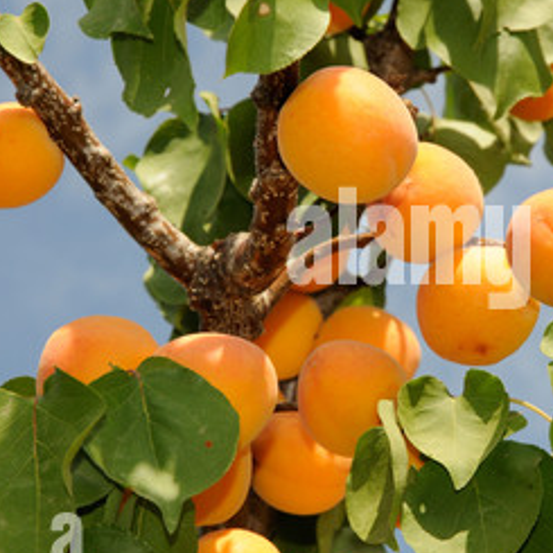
The vector from the green leaf at (5,477) to the yellow apricot at (346,134) has a length of 6.3 inches.
Between the spot at (303,461) and the green leaf at (5,477), the one more in the foreground is the green leaf at (5,477).
From the lens, the yellow apricot at (346,134) is about 22.8 inches away.
The estimated depth of the spot at (299,524) from the camera is 29.1 inches.
The camera depth at the spot at (30,466) is 21.1 inches.
